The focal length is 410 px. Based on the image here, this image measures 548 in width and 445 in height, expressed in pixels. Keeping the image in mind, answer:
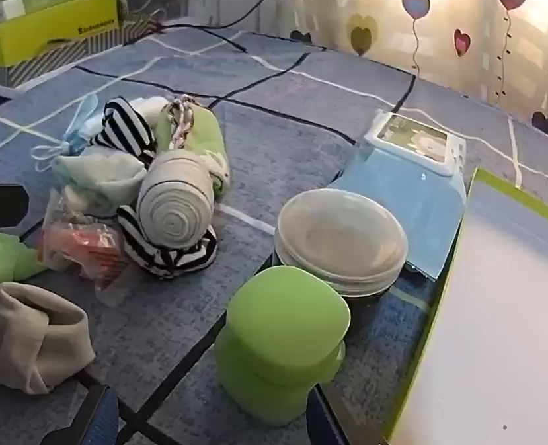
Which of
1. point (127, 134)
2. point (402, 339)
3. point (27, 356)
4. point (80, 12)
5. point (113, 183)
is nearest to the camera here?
point (27, 356)

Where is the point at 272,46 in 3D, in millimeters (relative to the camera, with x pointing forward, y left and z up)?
(633, -6, 293)

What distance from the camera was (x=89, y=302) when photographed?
222 millimetres

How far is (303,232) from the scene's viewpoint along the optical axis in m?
0.203

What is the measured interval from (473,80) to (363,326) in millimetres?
605

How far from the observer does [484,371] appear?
0.701 ft

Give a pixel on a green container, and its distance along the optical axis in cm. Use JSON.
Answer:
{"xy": [281, 343], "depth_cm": 15.1}

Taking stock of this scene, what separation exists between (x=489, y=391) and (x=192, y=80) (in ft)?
1.500

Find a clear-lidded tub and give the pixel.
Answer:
[337, 241]

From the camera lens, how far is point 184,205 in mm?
220

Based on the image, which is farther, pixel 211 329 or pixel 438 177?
pixel 438 177

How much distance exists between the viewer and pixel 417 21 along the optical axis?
0.577m

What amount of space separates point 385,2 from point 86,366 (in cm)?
66.5

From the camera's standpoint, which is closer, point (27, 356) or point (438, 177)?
point (27, 356)

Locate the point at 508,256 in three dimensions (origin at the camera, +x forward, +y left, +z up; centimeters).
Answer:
(30.0, -19.7, -2.0)

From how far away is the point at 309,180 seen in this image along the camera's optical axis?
337 mm

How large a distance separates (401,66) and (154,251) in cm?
56.7

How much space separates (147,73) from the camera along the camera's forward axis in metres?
0.505

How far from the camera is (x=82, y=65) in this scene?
52.9 cm
